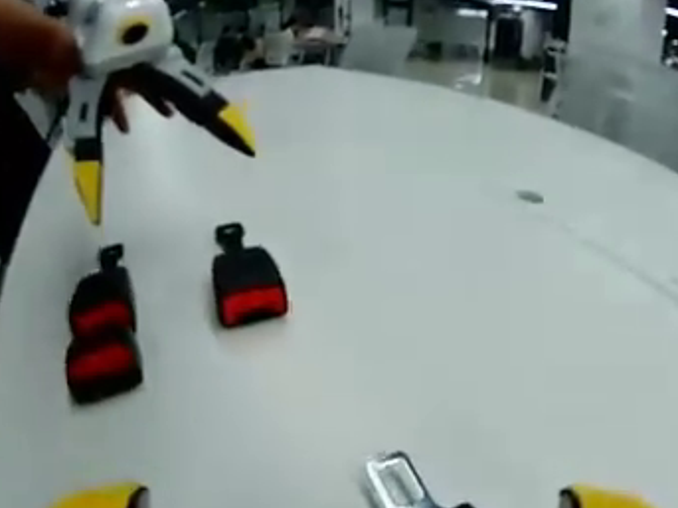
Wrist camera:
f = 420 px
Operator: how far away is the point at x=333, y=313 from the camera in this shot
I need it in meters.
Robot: 0.297 m
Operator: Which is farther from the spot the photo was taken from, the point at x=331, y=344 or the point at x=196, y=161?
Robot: the point at x=196, y=161
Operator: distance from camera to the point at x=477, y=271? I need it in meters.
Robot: 0.345 m
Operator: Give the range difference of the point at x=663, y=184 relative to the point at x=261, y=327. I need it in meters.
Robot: 0.348 m
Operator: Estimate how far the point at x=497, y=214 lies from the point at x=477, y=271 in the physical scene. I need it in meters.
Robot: 0.133 m
